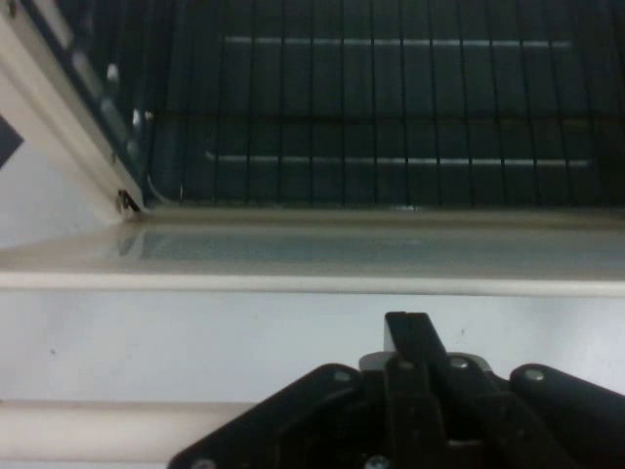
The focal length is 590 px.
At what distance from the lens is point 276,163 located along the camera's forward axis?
1.518 ft

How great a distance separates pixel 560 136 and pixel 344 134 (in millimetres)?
170

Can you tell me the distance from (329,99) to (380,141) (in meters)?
0.055

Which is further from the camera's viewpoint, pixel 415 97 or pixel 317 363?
pixel 415 97

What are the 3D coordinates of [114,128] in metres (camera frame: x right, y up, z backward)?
(-0.118, 0.063, -0.353)

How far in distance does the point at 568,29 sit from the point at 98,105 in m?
0.391

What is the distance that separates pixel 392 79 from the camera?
48.6 cm

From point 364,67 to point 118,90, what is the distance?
21.3 cm

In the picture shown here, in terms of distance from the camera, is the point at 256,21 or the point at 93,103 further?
the point at 256,21

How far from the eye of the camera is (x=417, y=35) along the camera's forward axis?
50.0 cm

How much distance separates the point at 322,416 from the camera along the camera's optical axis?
119 millimetres

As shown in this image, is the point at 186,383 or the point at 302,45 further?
the point at 302,45

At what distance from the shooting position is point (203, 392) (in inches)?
16.42

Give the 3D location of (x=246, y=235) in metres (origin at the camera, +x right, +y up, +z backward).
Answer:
(-0.046, -0.002, -0.412)

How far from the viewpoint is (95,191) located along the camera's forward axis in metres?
0.373

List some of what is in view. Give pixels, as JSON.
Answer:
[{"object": "cream handle bar", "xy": [87, 431]}, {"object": "wire rack", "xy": [392, 157]}]

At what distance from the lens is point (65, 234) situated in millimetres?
460

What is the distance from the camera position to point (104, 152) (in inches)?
13.49
